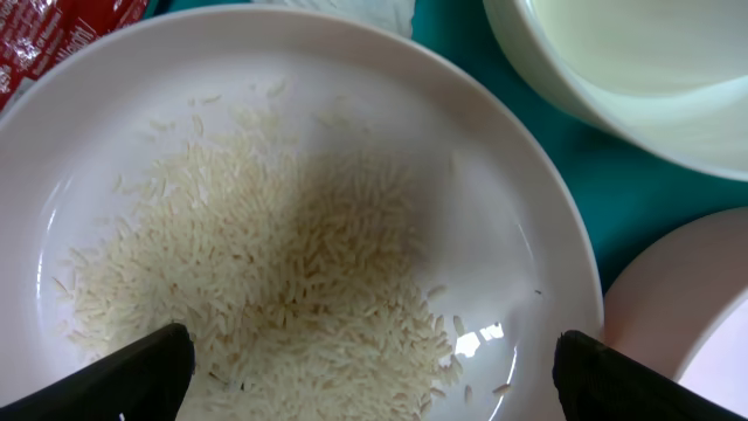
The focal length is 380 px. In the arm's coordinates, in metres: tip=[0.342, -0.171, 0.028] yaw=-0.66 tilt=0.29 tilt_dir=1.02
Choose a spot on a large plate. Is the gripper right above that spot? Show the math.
Large plate: at (518, 273)
Spot straight below the gripper: (374, 304)
Offset right in the picture ~ 0.047 m
Offset up in the picture ~ 0.010 m
Picture right, in the arm's axes = (cos(yaw), sin(yaw)) = (cos(-0.66), sin(-0.66)) = (0.790, -0.613)
Picture up, in the arm's axes = (-sin(yaw), cos(yaw)) = (0.613, 0.790)
Move = offset right * picture right + offset up * picture up = 0.047 * (0.790, -0.613) + 0.010 * (0.613, 0.790) = (0.043, -0.021) m
Goal = tip + move = (0.342, -0.171) + (0.043, -0.021) = (0.385, -0.192) m
Length of the move = sqrt(0.043**2 + (-0.021)**2) = 0.048 m
Lined up (within 0.02 m)? 0.048 >= 0.02, so no
